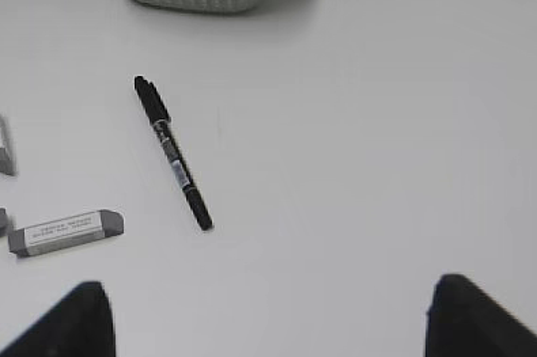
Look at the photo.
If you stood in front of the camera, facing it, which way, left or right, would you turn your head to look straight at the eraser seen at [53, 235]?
right
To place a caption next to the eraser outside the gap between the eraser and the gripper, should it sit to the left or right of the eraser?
left
